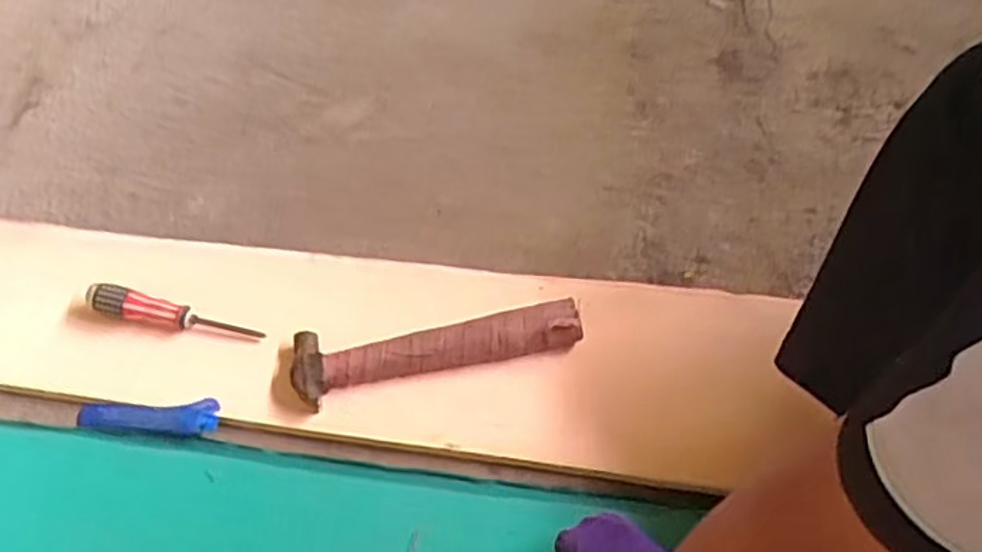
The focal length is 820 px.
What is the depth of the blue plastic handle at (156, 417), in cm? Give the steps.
Edge pixels: (77, 423), (219, 417)
Physical span across the line of sight ≈ 12.8 cm
Apparent span = √((219 - 77)² + (423 - 417)²) = 142 px
Depth = focal length × physical span / apparent span = 820 × 12.8 / 142 = 73.9 cm
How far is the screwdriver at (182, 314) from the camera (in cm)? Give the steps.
Edge pixels: (85, 292), (265, 337)
Physical span across the line of sight ≈ 18.2 cm
Apparent span = √((265 - 85)² + (337 - 292)²) = 186 px
Depth = focal length × physical span / apparent span = 820 × 18.2 / 186 = 80.2 cm
